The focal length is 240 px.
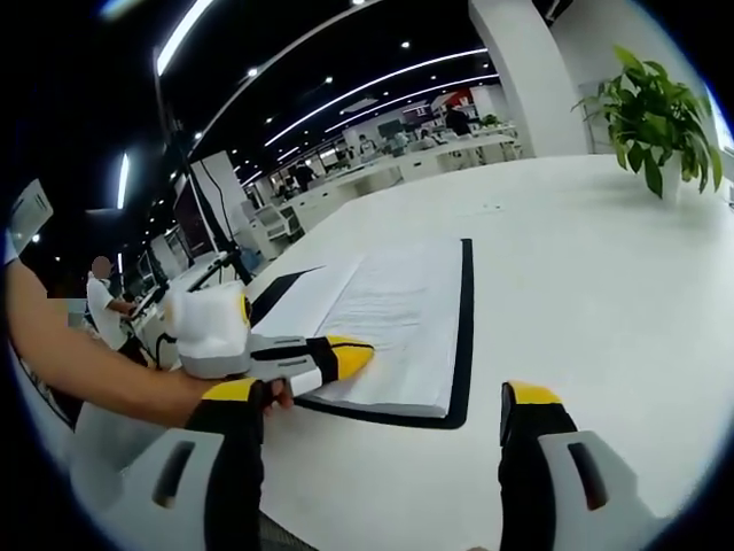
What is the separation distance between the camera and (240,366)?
6.33 inches

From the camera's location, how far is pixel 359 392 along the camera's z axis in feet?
0.68

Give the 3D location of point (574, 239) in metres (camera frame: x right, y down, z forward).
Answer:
(0.301, -0.062, 0.275)

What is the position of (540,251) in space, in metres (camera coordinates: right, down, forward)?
(0.234, -0.040, 0.287)

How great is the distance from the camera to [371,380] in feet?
0.70

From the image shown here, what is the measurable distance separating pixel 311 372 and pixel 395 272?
0.730 ft

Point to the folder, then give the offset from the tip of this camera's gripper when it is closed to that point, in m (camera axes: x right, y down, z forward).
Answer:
[465, 333], offset (0.086, -0.007, 0.107)

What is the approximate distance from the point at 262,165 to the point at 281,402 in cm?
605.9

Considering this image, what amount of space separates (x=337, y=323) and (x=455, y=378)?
177 mm

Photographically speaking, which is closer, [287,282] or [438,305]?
[438,305]

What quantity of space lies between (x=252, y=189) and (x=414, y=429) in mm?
6034

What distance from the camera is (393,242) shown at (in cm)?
50.6

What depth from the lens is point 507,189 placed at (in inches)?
21.51

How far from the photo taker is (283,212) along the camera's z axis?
315.2cm

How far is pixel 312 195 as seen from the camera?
2.85m

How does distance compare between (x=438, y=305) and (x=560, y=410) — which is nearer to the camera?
(x=560, y=410)

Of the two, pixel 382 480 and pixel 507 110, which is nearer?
pixel 382 480

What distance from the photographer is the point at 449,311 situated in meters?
0.26
